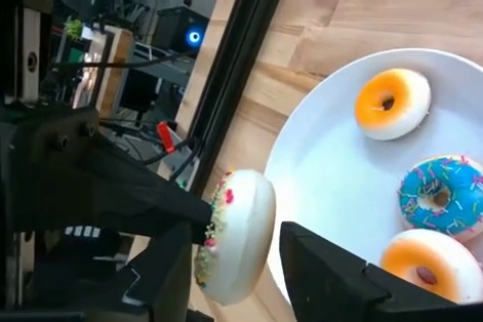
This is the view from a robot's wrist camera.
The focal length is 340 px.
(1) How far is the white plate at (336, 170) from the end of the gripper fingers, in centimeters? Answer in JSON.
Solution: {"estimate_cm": 18.4}
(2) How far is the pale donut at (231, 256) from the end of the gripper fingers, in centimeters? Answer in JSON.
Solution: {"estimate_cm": 0.9}
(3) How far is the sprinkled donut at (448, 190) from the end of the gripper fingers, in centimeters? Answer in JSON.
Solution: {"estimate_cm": 14.1}
